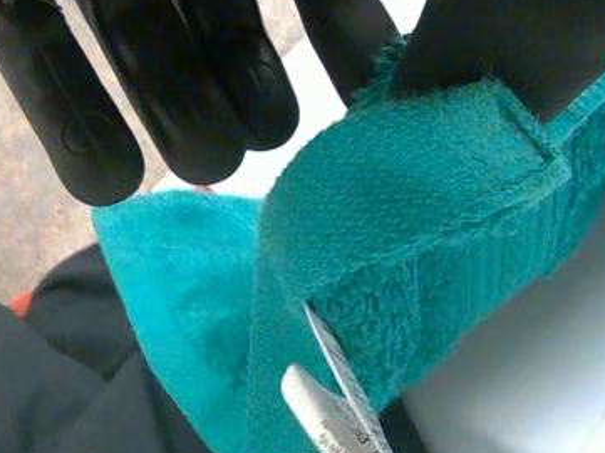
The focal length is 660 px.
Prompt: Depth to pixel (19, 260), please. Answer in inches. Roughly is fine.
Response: I'd say 25 in.

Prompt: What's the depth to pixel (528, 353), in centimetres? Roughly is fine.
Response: That's 23 cm.

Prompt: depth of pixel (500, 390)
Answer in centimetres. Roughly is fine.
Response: 23 cm from the camera.

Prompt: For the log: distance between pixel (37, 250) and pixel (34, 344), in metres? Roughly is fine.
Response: roughly 0.38 m

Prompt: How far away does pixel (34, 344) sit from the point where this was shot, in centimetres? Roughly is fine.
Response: Its depth is about 28 cm.

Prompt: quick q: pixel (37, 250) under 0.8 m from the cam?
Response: Yep.

